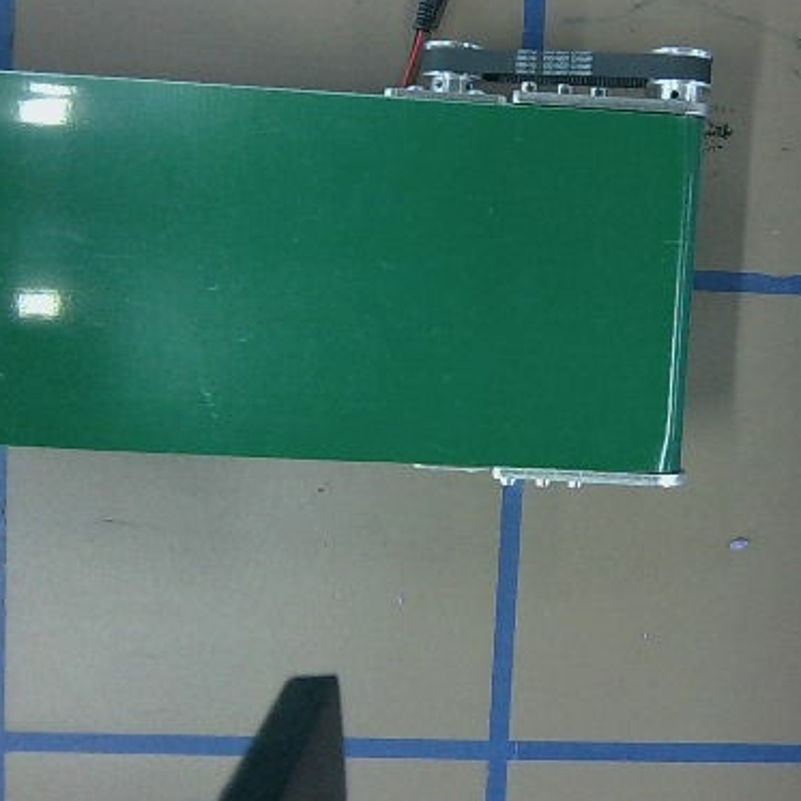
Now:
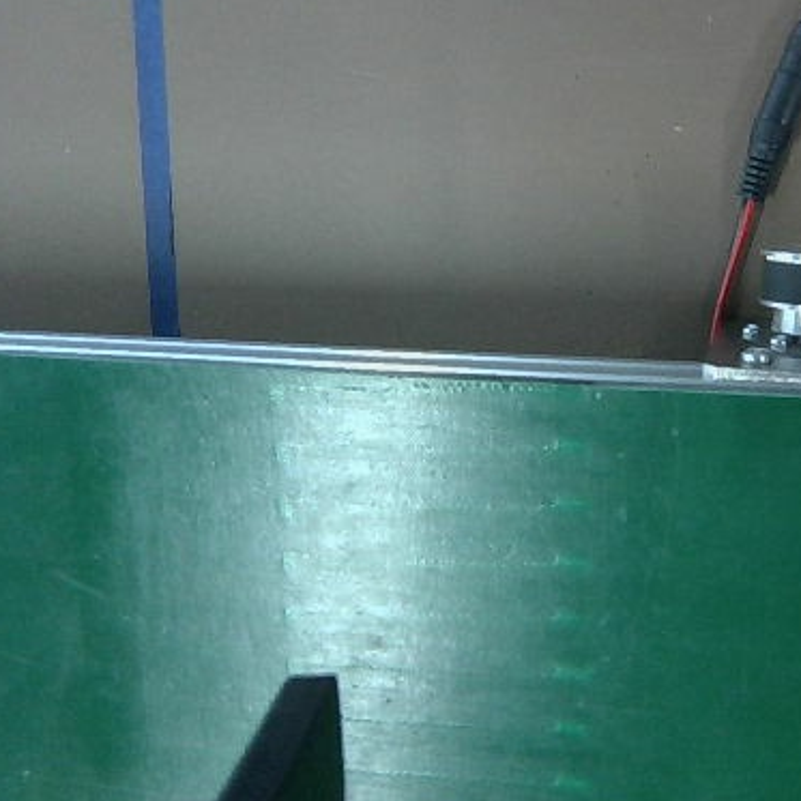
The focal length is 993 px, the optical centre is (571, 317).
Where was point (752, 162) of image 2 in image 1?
[422, 5]
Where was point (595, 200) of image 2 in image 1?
[323, 28]
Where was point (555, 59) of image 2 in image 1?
out of view
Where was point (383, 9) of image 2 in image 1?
out of view
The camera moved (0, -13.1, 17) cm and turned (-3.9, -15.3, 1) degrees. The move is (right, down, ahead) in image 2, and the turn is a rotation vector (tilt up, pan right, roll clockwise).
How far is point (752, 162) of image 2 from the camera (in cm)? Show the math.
Match in image 1: (422, 5)
Lens distortion: small
Without the rotation = (422, 5) rotated by (3.9, 15.3, -1) degrees = (682, -69)
Parallax in y = -69 - 162 = -231 px
Pixels from centre = -69 - 317 = -386 px
Depth = (focal length * move down - pixels from centre * move ahead) / parallax = (993 * (-13.1) - (-386) * 17) / (-231) = (-13008.3 - (-6562)) / (-231) = -6446.3 / (-231) = 27.9 cm
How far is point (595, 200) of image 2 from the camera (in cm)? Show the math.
Match in image 1: (323, 28)
Lens distortion: small
Without the rotation = (323, 28) rotated by (3.9, 15.3, -1) degrees = (585, -35)
Parallax in y = -35 - 200 = -235 px
Pixels from centre = -35 - 317 = -352 px
Depth = (focal length * move down - pixels from centre * move ahead) / parallax = (993 * (-13.1) - (-352) * 17) / (-235) = (-13008.3 - (-5984)) / (-235) = -7024.3 / (-235) = 29.9 cm
